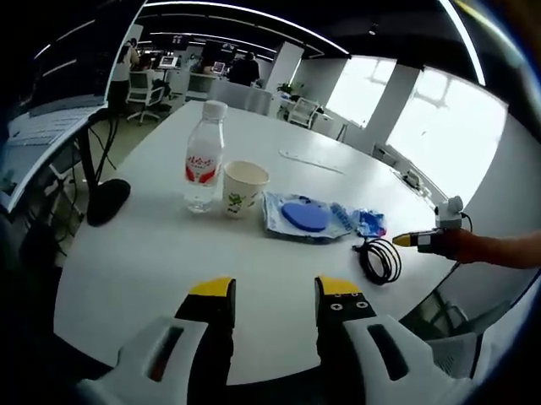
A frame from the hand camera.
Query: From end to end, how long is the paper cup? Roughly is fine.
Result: The length of the paper cup is about 9 cm.
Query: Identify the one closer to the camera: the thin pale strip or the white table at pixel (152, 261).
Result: Between the thin pale strip and the white table, the one that comes first in depth is the white table.
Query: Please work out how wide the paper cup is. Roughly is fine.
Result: The estimated width of the paper cup is 6 cm.
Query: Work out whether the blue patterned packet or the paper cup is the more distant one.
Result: Of the blue patterned packet and the paper cup, the more remote from the camera is the blue patterned packet.
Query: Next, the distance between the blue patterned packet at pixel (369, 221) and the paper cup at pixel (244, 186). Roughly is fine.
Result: The 3D distance between the blue patterned packet and the paper cup comes to 37 cm.
